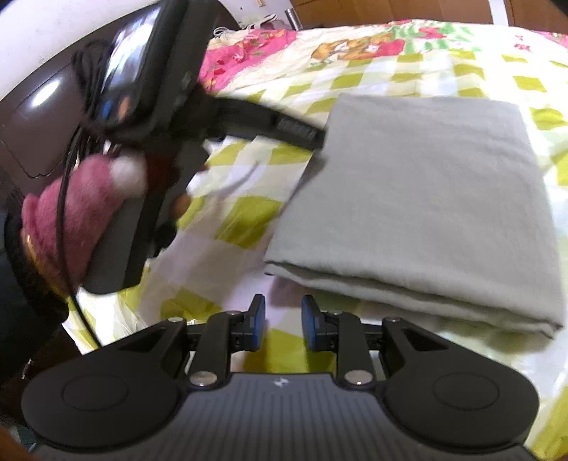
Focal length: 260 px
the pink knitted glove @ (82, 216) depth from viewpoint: 118 mm
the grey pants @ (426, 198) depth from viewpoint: 157 mm
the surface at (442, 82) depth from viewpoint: 287 mm
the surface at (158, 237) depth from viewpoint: 175 mm
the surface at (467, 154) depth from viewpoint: 164 mm
